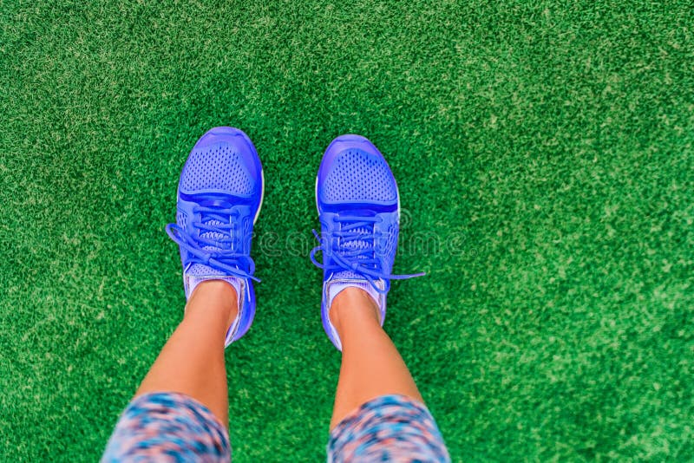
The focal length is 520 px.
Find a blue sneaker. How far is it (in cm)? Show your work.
Location: (220, 217)
Edge pixels: (219, 127), (225, 345)
Size in the image = √((225 − 219)² + (345 − 127)²) = 218 px
True size ≈ 26.5 cm
Depth = focal length × true size ÷ size in the image = 520 × 26.5 ÷ 218 = 63.2 cm
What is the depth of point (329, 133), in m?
0.645
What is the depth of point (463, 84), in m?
0.634
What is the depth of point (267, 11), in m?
0.640
